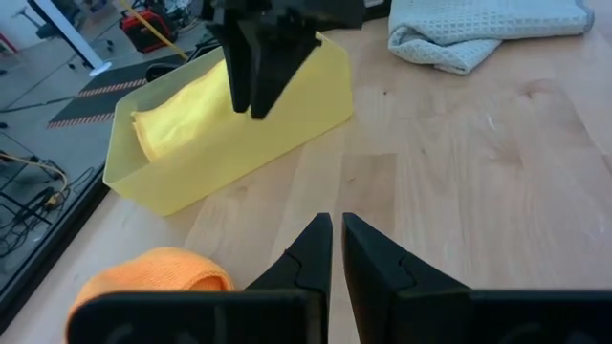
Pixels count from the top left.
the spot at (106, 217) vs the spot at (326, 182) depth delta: 73 millimetres
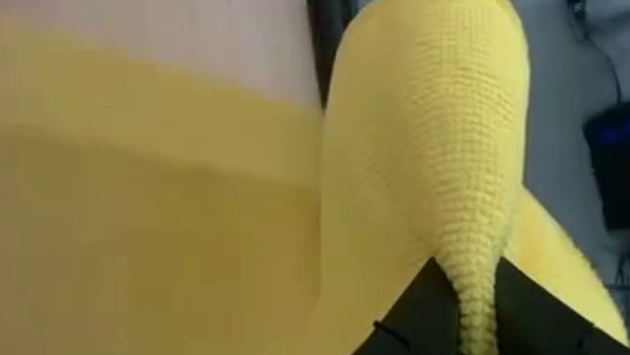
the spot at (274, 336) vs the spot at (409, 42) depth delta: 132 millimetres
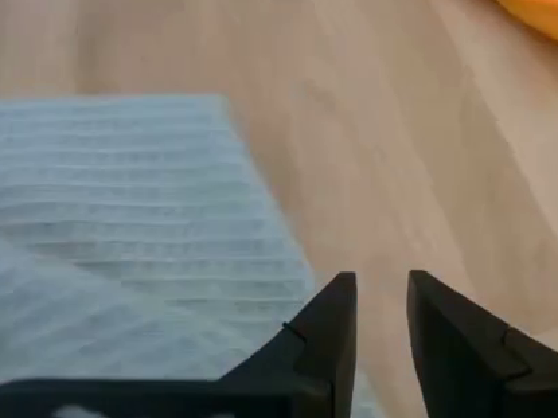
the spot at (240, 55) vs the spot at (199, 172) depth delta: 35 millimetres
